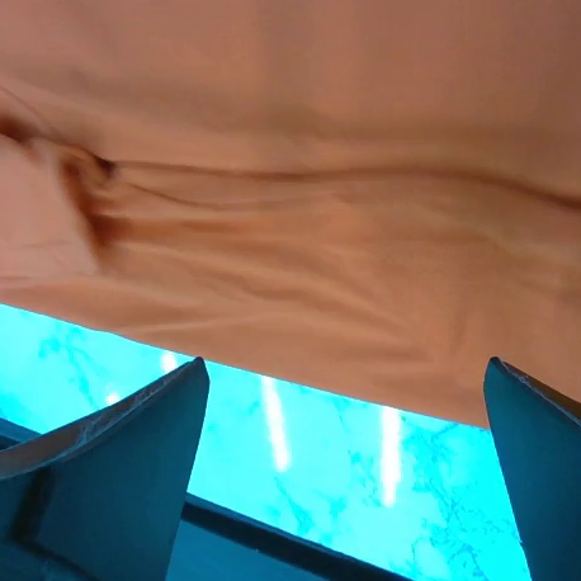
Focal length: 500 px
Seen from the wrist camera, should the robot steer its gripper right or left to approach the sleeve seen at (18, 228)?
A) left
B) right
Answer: A
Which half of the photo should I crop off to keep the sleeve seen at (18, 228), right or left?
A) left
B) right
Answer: B
